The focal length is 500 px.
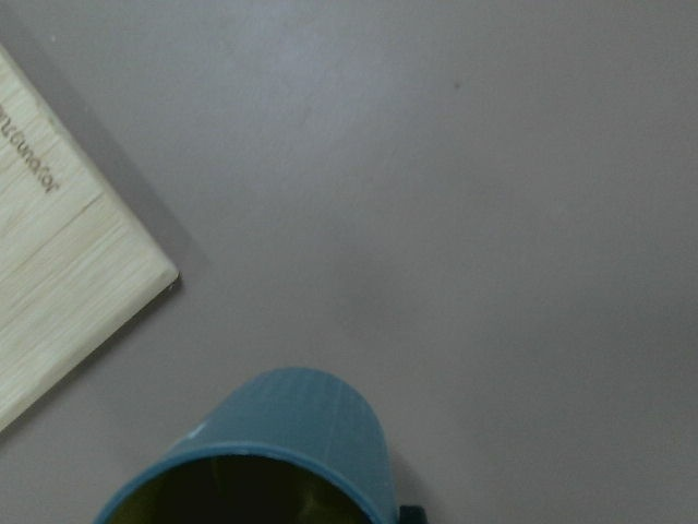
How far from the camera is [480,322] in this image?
280mm

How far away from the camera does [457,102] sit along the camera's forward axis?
11.53 inches

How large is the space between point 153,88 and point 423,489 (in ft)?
0.941

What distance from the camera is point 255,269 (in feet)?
0.978

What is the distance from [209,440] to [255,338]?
0.150 m

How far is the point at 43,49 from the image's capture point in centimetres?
32.5

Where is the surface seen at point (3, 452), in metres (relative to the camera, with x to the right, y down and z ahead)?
(-0.213, 0.118, 0.307)

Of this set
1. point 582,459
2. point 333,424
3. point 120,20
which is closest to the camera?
point 333,424

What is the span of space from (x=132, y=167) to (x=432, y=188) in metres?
0.184

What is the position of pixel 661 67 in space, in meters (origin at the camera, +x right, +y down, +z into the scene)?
(0.174, -0.108, 0.280)

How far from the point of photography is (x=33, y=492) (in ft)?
0.994

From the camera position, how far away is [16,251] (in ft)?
0.982

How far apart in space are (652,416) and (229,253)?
25.0 centimetres

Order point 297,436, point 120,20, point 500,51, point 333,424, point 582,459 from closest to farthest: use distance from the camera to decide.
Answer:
1. point 297,436
2. point 333,424
3. point 582,459
4. point 500,51
5. point 120,20

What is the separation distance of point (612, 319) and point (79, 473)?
31.9 centimetres

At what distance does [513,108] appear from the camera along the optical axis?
0.289m

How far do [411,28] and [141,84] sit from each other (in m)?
0.171

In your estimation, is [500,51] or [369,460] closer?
[369,460]

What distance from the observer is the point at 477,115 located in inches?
11.45

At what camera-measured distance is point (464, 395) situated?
0.911 ft

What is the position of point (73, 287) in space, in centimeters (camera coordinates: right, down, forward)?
(-16.1, 1.6, 29.3)

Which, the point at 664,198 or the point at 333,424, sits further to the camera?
the point at 664,198
